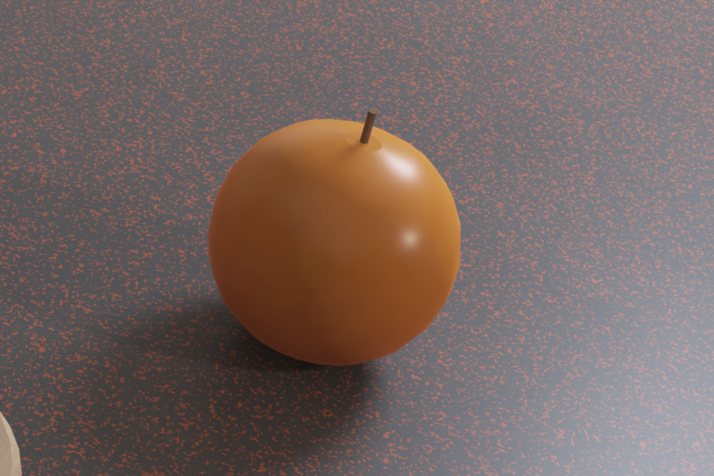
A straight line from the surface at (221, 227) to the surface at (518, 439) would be 0.108 m long.
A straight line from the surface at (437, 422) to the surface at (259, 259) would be 0.075 m long.
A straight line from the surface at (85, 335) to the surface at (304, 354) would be 0.064 m long.
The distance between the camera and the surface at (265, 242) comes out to 0.559 m.
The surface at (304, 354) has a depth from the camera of 0.576 m.
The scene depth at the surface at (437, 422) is 0.587 m.
